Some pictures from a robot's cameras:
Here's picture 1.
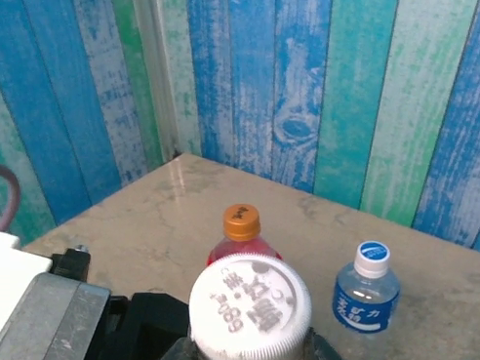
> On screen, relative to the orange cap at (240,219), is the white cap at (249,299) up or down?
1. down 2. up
1
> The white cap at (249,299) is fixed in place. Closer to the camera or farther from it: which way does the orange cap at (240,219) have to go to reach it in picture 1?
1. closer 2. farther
1
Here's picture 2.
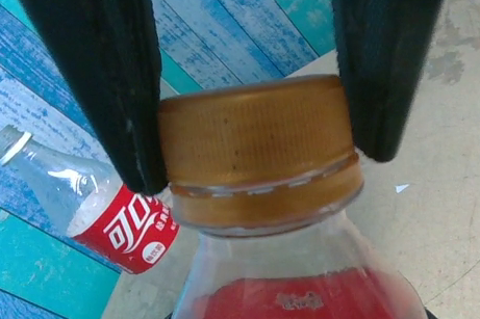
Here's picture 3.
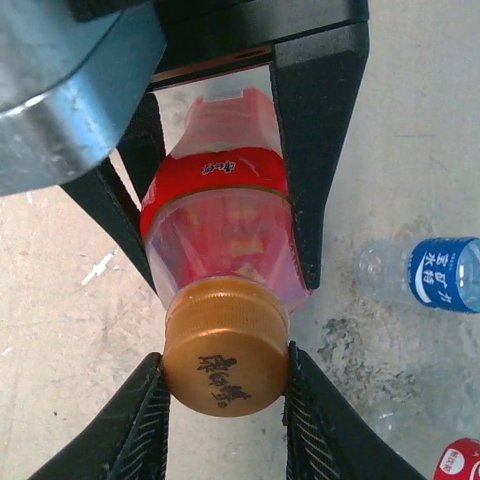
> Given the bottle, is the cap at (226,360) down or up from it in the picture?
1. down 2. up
1
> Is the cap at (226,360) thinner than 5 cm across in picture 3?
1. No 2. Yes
2
